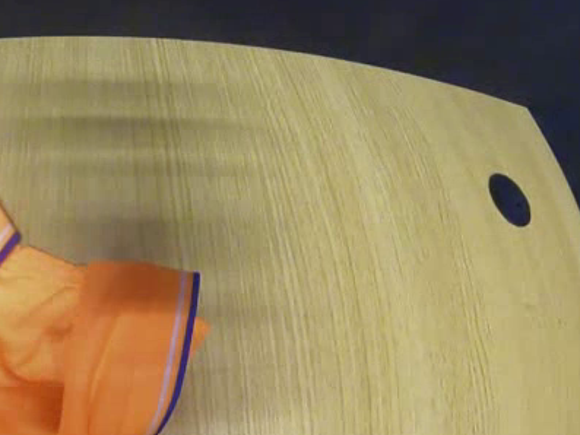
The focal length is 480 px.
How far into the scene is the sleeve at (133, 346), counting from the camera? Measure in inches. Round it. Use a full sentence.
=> In camera coordinates, the sleeve at (133, 346) has a depth of 5 inches.
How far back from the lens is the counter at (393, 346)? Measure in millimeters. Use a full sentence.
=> Relative to the camera, the counter at (393, 346) sits at a depth of 273 millimeters.
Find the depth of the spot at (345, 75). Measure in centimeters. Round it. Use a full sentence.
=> In camera coordinates, the spot at (345, 75) has a depth of 39 centimeters.
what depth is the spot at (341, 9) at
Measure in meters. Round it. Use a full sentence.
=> The camera is separated from the spot at (341, 9) by 0.33 meters.
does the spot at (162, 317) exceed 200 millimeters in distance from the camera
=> No
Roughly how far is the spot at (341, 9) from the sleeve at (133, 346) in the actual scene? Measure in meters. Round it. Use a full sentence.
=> The Euclidean distance from the spot at (341, 9) to the sleeve at (133, 346) measures 0.31 meters.
